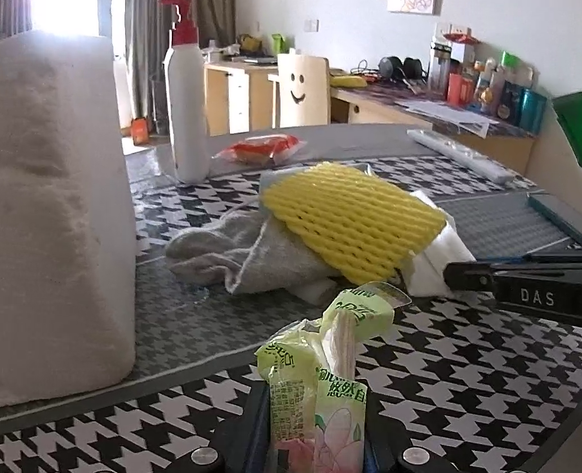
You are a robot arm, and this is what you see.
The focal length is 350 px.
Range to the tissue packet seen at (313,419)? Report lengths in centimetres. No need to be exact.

9

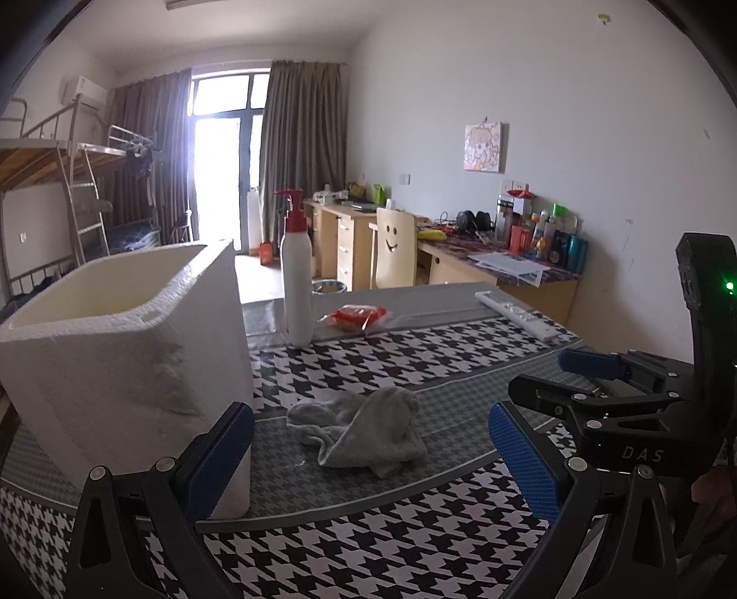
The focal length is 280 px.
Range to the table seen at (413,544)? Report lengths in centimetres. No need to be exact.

15

